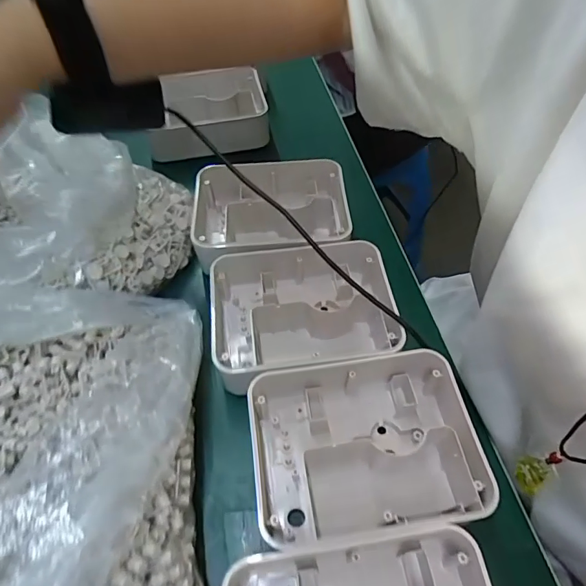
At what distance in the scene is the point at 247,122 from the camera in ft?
1.425

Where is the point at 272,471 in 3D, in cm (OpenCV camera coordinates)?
(-1.3, 11.2, 27.1)

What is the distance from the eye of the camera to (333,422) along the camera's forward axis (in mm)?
294

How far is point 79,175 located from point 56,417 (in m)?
0.208

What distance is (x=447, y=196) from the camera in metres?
1.103

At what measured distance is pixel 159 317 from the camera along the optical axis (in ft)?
0.976

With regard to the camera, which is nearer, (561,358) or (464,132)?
(561,358)

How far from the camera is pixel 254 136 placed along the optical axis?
449mm

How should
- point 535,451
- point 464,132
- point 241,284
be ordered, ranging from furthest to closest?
point 241,284
point 464,132
point 535,451

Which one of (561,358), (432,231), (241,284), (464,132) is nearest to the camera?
(561,358)

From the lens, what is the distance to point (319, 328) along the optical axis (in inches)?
12.96

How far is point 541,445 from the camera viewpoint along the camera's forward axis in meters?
0.237

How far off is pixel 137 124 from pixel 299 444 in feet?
0.778

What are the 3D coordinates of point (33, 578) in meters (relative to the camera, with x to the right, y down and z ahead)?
(-0.099, 0.109, 0.165)

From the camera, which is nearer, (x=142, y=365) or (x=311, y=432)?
(x=142, y=365)

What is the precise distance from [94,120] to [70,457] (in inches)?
8.04

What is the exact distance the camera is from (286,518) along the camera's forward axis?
0.256 meters

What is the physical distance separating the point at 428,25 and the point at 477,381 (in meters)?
0.212

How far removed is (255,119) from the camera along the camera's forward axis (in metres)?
0.434

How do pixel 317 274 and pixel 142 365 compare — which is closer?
pixel 142 365

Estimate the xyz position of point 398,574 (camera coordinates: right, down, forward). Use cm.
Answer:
(5.8, 15.5, 24.0)

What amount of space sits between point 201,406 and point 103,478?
3.70 inches
